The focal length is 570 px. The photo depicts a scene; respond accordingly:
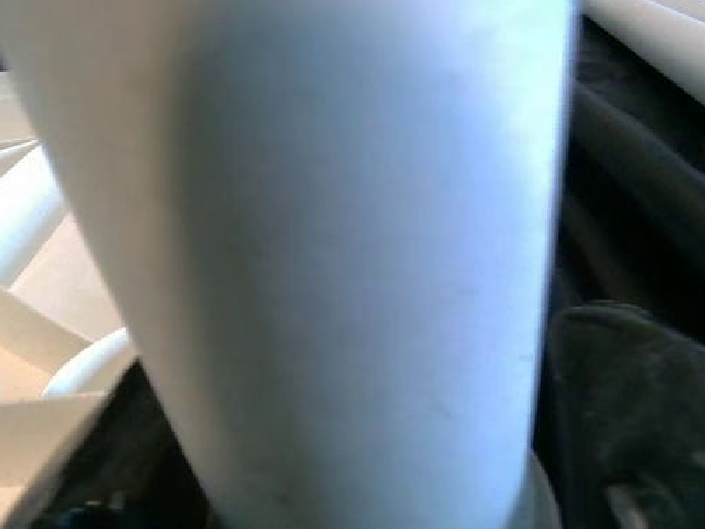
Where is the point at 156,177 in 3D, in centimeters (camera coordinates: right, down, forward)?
(-1.8, -0.8, 5.4)

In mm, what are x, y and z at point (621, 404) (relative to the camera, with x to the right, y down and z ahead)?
(31, 16, 65)

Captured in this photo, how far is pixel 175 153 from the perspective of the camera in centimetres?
5.2

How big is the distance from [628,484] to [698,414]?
11mm

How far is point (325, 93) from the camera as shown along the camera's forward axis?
0.165 ft

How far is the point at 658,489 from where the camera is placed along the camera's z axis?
0.059 metres

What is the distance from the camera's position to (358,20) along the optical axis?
0.157ft

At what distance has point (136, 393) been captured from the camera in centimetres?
6.7

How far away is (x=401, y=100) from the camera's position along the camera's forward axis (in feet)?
0.168

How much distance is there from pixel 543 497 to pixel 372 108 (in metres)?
0.051

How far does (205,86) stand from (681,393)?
0.060 meters

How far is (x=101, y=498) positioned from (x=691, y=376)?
0.219ft

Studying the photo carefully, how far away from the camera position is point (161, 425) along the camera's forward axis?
64mm

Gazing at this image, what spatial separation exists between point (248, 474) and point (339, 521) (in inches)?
0.41

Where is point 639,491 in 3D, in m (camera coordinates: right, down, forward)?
(0.031, 0.024, 0.059)

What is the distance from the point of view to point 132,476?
6.0 cm

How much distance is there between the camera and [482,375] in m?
0.056
